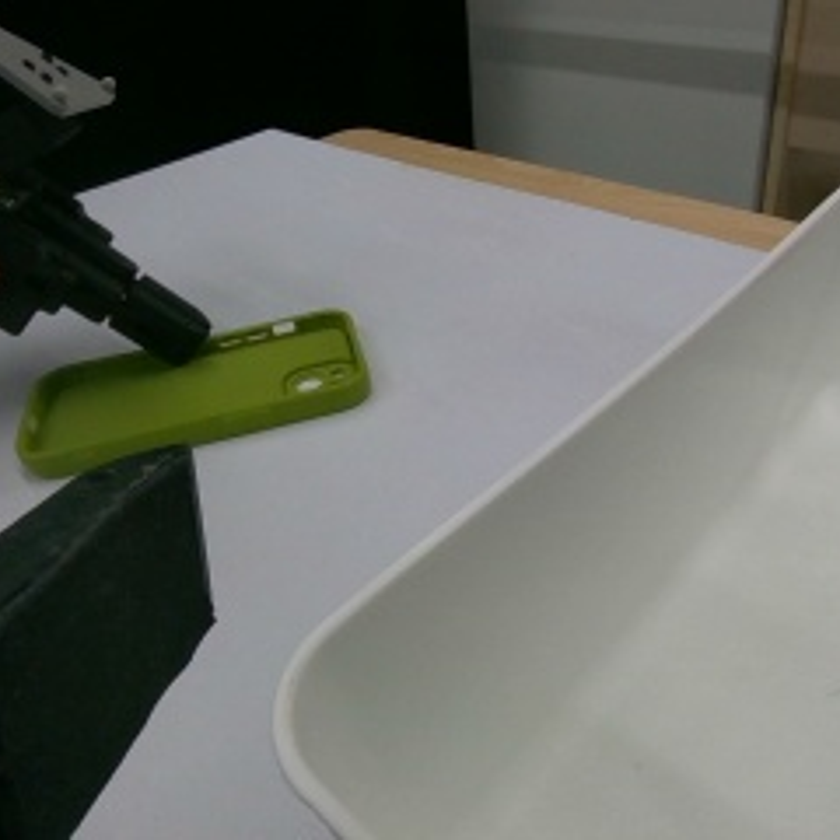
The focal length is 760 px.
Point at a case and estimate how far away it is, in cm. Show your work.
Pixel: (197, 397)
Edge pixels: (20, 432), (361, 351)
Span in the image = √((361 - 20)² + (432 - 351)²) = 350 px
Actual span ≈ 15.2 cm
Distance from the camera = focal length · actual span / span in the image = 760 · 15.2 / 350 = 33.0 cm
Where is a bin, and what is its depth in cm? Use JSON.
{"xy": [813, 526], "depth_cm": 26.0}
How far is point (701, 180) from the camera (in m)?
1.56
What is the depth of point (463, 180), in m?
0.57
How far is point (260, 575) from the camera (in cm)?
26.4
